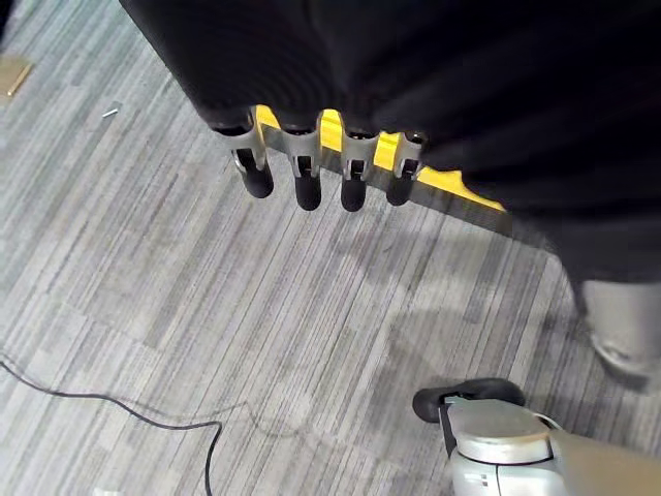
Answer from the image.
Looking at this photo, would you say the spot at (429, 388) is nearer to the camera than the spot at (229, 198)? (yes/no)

Yes.

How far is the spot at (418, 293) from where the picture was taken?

Approximately 22.9 in.

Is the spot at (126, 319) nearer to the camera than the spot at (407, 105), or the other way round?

The spot at (407, 105).

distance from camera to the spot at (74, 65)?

Approximately 30.3 in.

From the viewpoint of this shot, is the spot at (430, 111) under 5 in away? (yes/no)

Yes.

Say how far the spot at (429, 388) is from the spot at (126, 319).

Approximately 22.8 in.

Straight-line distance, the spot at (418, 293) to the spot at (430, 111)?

Approximately 21.4 in.

